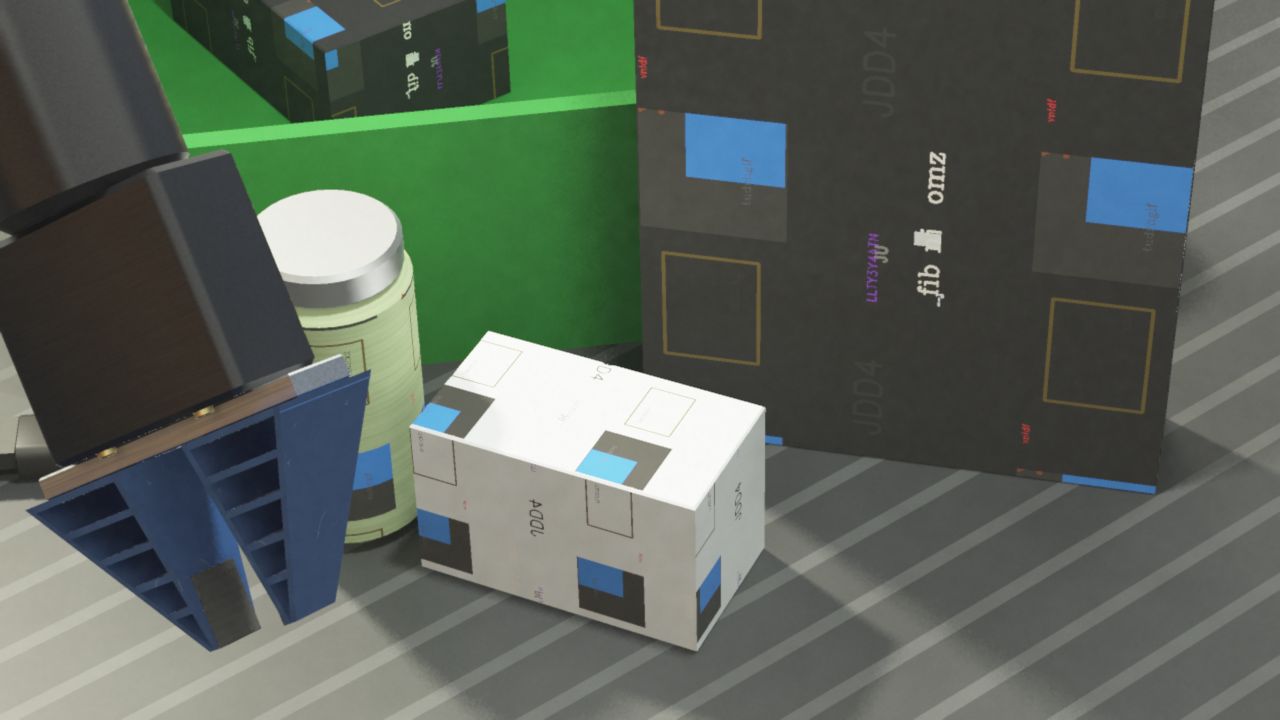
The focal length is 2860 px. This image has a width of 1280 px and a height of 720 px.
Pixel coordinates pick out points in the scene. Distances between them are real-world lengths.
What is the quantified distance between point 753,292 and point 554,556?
13.4 centimetres

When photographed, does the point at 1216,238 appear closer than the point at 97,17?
No

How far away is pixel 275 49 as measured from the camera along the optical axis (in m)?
1.333

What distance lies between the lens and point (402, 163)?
1.146 m

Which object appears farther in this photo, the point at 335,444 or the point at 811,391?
the point at 811,391

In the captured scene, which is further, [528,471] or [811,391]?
[811,391]

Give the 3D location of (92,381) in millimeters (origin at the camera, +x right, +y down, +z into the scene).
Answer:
(-132, 5, 692)

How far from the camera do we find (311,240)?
1056mm

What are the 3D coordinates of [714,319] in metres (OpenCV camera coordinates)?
(0.029, -0.016, 1.130)

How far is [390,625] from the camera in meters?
1.084

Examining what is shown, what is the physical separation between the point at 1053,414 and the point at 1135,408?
32mm

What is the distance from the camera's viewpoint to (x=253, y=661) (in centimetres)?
107.0

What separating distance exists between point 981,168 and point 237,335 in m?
0.447

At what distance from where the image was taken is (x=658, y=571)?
3.451ft

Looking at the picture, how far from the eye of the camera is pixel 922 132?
1.054 m

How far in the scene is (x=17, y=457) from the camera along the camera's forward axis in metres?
1.145

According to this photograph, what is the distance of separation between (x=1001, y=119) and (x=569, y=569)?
9.10 inches
